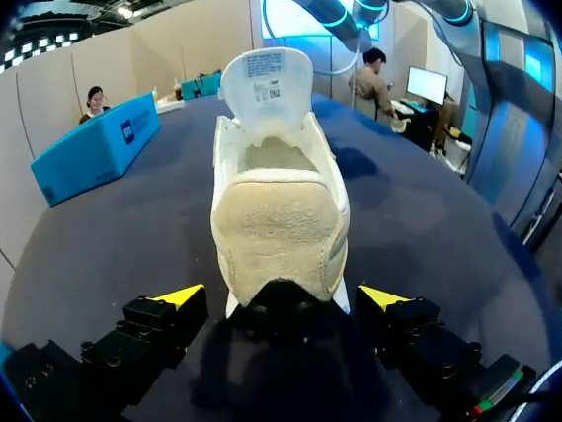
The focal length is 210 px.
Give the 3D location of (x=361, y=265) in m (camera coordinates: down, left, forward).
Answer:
(0.050, -0.074, 0.178)

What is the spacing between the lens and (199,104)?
0.838 metres

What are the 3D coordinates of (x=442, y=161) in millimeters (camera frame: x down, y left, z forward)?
(-471, -1553, 1522)

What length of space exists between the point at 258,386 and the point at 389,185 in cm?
28.3

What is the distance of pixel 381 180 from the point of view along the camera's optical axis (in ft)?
0.914

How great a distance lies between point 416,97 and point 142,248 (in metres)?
2.870

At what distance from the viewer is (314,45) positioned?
1.563 meters

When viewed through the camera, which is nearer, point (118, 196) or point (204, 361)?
point (204, 361)

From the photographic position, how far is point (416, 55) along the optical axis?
1.676m

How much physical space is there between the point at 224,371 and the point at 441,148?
2.814 metres

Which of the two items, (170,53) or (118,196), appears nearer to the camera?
(118,196)

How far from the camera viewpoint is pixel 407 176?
285 millimetres

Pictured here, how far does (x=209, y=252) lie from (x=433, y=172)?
0.371 meters

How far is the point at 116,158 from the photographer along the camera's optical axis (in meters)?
0.323

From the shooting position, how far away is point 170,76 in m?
1.807

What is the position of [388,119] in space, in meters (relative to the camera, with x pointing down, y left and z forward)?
(-0.850, -0.996, 1.618)

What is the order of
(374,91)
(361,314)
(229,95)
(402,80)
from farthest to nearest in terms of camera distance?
(402,80)
(374,91)
(229,95)
(361,314)

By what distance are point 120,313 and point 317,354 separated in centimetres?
18.3

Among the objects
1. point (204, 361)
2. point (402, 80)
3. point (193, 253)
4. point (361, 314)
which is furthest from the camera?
point (402, 80)

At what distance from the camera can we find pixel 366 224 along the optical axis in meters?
0.215

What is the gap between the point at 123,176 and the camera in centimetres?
34.8

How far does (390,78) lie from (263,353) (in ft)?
9.086

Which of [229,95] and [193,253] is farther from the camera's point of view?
[193,253]
